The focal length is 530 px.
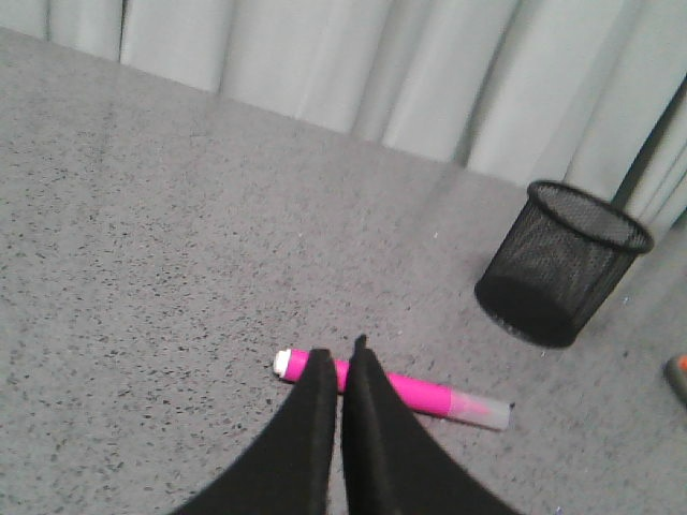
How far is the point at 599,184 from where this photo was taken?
72.4 centimetres

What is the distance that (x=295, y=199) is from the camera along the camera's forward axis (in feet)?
1.476

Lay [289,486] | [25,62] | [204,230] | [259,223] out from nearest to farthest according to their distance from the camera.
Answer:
[289,486] → [204,230] → [259,223] → [25,62]

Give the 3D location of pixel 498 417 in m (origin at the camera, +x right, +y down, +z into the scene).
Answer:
(0.086, 0.101, 0.297)

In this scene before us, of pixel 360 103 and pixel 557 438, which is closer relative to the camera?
pixel 557 438

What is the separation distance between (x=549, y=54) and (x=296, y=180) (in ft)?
1.092

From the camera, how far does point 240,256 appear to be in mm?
356

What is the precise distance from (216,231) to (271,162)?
139 mm

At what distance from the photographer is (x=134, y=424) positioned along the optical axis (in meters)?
0.232

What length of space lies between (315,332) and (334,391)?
22.9 cm

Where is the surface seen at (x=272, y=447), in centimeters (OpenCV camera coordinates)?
(-1.0, 3.0, 7.4)

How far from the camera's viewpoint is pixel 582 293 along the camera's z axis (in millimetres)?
355

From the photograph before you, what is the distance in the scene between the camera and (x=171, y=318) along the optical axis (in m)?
0.290

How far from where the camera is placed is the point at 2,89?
0.442 metres

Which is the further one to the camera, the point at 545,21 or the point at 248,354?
the point at 545,21

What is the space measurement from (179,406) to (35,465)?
0.060 meters

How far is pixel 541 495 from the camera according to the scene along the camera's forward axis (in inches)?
10.71

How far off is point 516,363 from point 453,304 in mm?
61

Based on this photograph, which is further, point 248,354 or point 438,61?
point 438,61

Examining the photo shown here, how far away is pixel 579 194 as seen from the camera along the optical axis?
1.335 ft

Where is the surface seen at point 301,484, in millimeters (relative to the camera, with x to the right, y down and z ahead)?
(-5, 31, 66)

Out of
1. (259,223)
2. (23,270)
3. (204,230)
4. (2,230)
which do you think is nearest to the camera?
(23,270)

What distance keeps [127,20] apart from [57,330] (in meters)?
0.405
